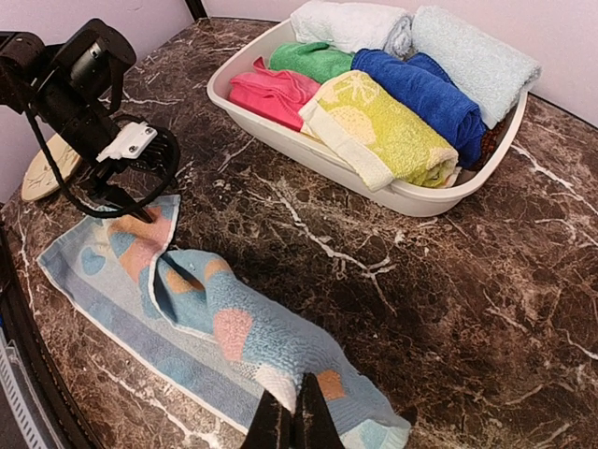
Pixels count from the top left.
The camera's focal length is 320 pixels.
Prompt: Need depth of the point at <437, 61> from the camera. Round it. Don't use digits.
Response: Thirty centimetres

Prompt: What depth does the camera see the towel at pixel <234, 332> at? Round it. Don't use digits.
Response: Eleven centimetres

Prompt: So is the point at <79, 362> further from the camera than 47 centimetres, would you say? Return a boolean.
Response: False

Prompt: In three-dimensional space, how far apart are the towel at pixel <234, 332> and the point at <298, 50>? Round it. Don't use digits.
Response: Thirty-eight centimetres

Prompt: I want to know how far the point at <549, 187> is from the camera. Round it. Don't use digits.
Response: Twenty-nine centimetres

